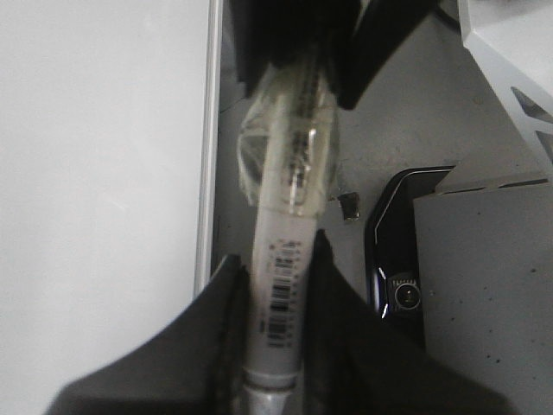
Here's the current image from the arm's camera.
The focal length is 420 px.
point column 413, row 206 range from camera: 949 millimetres
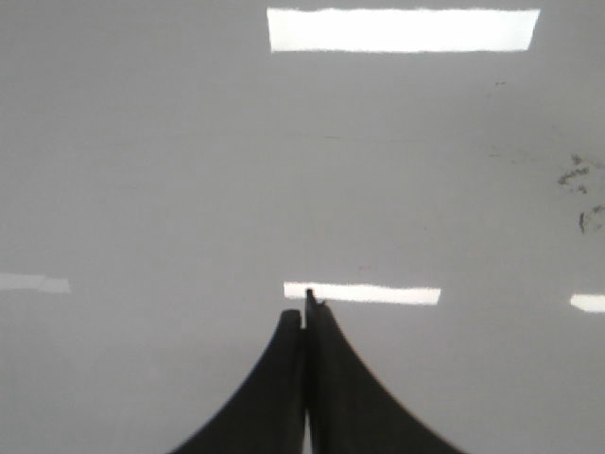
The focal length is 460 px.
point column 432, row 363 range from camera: 325 millimetres
